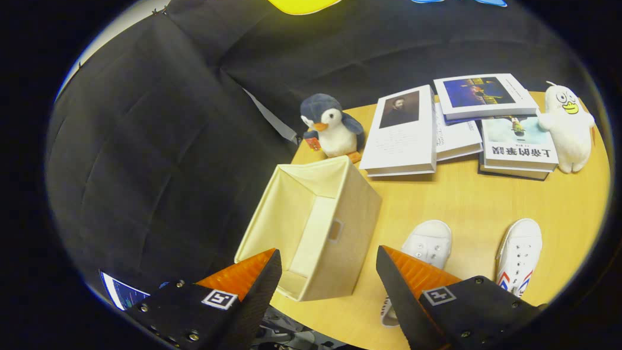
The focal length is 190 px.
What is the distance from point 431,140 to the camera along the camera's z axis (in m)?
0.317

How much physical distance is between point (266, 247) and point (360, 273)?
0.686 feet

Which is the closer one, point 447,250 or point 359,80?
point 447,250

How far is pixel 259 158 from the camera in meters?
1.035

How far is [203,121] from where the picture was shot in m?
0.807

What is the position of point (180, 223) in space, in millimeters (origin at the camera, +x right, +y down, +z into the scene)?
(-615, 254, 735)

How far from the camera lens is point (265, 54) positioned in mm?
657

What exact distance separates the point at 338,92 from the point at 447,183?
1.939 ft

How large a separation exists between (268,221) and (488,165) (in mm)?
473

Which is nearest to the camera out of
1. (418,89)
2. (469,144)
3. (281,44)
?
(469,144)

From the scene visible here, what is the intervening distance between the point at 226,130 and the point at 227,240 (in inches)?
25.14

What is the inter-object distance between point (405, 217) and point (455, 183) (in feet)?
0.453

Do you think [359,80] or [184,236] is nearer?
[359,80]

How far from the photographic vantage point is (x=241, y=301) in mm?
72

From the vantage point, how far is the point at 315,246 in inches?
17.41

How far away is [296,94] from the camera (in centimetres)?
84.1

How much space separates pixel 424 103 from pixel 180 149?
94.6cm

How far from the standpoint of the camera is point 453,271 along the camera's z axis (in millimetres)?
236

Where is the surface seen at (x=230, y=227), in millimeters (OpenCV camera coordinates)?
(-422, 308, 916)

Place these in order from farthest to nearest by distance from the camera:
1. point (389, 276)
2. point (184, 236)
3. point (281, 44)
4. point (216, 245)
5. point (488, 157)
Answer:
point (216, 245), point (184, 236), point (281, 44), point (488, 157), point (389, 276)

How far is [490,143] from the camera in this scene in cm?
24.4

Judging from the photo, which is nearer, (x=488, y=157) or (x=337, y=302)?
(x=488, y=157)

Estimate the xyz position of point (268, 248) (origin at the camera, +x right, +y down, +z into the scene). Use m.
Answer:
(-0.096, 0.182, 0.390)
